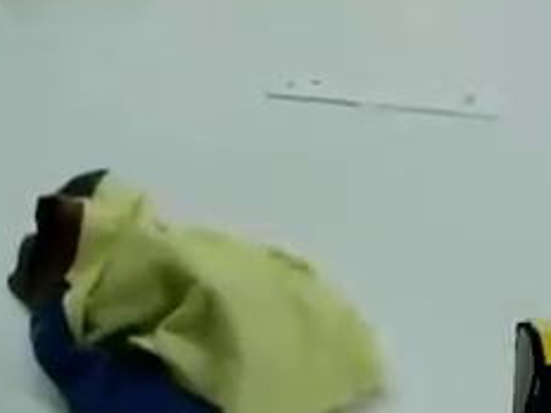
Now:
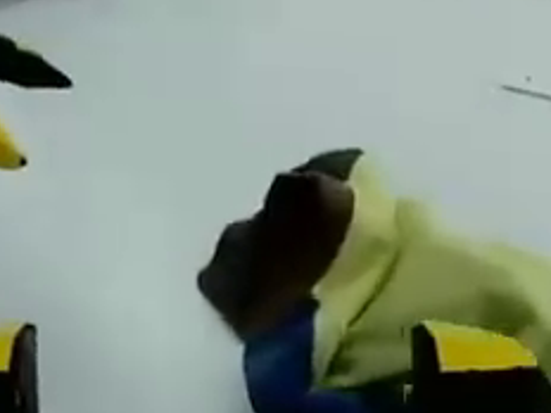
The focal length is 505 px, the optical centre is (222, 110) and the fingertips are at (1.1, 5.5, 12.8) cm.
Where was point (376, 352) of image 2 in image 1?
[110, 314]
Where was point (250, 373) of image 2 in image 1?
[34, 340]
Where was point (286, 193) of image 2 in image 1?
[43, 210]
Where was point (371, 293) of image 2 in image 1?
[100, 273]
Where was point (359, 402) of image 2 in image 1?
[107, 351]
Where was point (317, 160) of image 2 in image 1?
[73, 181]
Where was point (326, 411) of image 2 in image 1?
[84, 360]
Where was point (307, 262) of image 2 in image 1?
[56, 257]
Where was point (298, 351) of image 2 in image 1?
[58, 319]
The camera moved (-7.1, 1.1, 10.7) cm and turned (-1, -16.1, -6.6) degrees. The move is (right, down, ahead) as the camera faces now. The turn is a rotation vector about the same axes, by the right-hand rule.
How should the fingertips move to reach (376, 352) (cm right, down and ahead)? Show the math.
Match in image 1: (110, 314)
Lens distortion: too large to triangulate
Estimated depth ≈ 20.1 cm
Right of the camera ≈ 6.9 cm
Down from the camera ≈ 10.9 cm
From the fingertips = (right, down, depth) - fingertips = (6.9, 10.9, 20.1) - (1.1, 5.5, 12.8) = (5.8, 5.4, 7.3) cm
Between the fingers? no
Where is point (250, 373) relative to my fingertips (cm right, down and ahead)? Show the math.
Match in image 1: (34, 340)
Lens distortion: too large to triangulate
Estimated depth ≈ 22.4 cm
Right of the camera ≈ 1.4 cm
Down from the camera ≈ 13.0 cm
From the fingertips = (right, down, depth) - fingertips = (1.4, 13.0, 22.4) - (1.1, 5.5, 12.8) = (0.3, 7.5, 9.6) cm
Between the fingers? no
